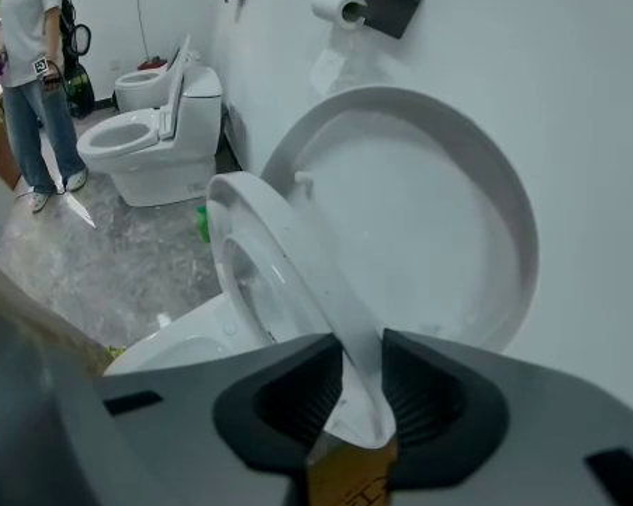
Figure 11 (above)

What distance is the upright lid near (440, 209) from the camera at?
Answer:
about 156 millimetres
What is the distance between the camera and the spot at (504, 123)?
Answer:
about 175 millimetres
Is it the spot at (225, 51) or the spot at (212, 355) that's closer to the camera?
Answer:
the spot at (212, 355)
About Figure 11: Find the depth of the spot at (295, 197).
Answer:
about 297 millimetres
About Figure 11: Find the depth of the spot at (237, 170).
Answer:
about 1345 millimetres
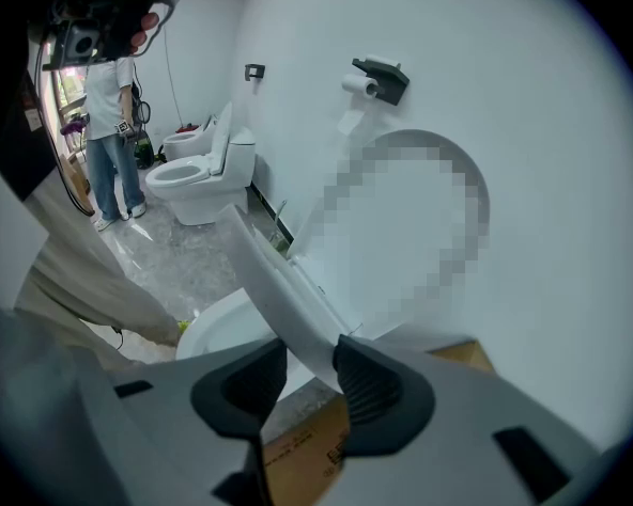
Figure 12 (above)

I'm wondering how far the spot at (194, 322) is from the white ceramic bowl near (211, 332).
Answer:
about 60 millimetres
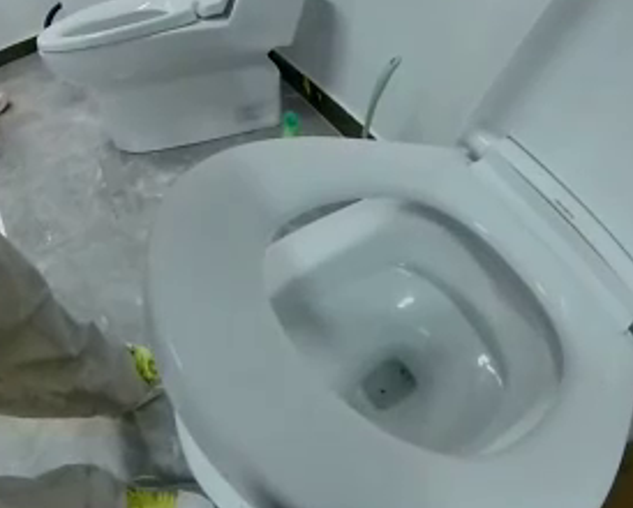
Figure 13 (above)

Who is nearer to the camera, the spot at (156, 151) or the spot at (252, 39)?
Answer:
the spot at (252, 39)
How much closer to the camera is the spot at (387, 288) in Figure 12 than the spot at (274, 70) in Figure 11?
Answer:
214 millimetres
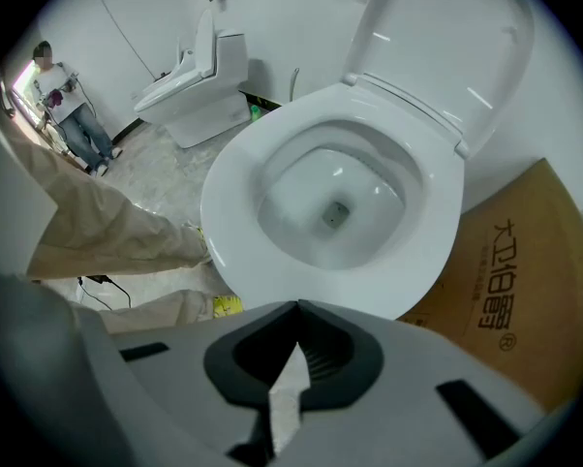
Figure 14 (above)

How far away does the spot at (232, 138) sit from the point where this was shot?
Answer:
about 824 millimetres
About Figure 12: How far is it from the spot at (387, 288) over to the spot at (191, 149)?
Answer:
about 1840 millimetres
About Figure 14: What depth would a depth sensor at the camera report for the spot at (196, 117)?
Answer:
about 666 millimetres
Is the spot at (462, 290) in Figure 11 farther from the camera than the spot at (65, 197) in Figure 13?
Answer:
no
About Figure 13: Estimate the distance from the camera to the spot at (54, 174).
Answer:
about 1038 millimetres
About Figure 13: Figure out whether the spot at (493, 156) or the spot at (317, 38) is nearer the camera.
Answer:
the spot at (493, 156)
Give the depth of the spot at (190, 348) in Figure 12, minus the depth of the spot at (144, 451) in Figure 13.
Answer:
-230 millimetres
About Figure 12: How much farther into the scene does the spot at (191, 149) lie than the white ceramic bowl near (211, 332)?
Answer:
about 708 millimetres
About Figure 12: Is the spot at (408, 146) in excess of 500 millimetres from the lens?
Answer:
no
